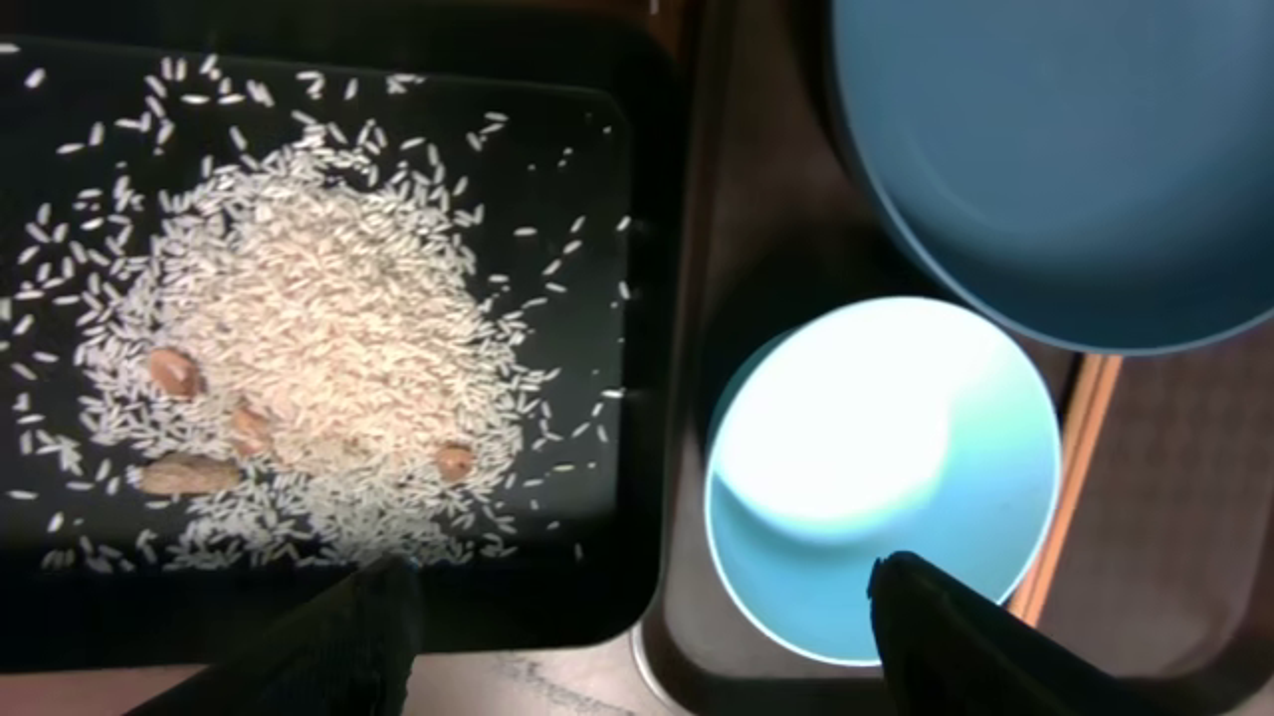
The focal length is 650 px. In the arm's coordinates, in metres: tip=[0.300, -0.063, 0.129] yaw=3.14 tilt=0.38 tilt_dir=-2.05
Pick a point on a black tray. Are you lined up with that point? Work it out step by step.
Black tray: pixel (641, 398)
Going straight down, the gripper lands at: (570, 409)
Error right in the picture ≈ 0.024 m
Error up in the picture ≈ 0.005 m
Picture right, in the arm's axes = (cos(yaw), sin(yaw)) = (cos(3.14), sin(3.14)) = (-1.000, 0.002)
Picture up, in the arm's axes = (-sin(yaw), cos(yaw)) = (-0.002, -1.000)
Move = error right × picture right + error up × picture up = 0.024 × (-1.000, 0.002) + 0.005 × (-0.002, -1.000) = (-0.024, -0.005) m
Target = tip + move = (0.300, -0.063) + (-0.024, -0.005) = (0.276, -0.068) m
Length of the move = √((-0.024)² + (-0.005)²) = 0.025 m
Lined up (within 0.02 m)? 0.025 ≥ 0.02, so no
